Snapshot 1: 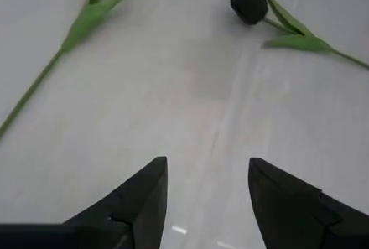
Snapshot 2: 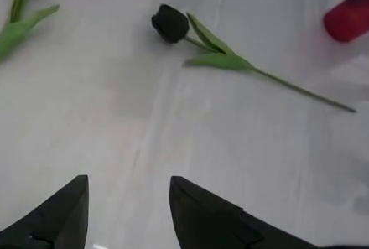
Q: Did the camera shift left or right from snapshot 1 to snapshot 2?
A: Right.
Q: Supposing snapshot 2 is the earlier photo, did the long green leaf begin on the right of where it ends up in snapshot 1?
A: No.
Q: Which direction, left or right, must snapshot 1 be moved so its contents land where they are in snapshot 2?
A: Left.
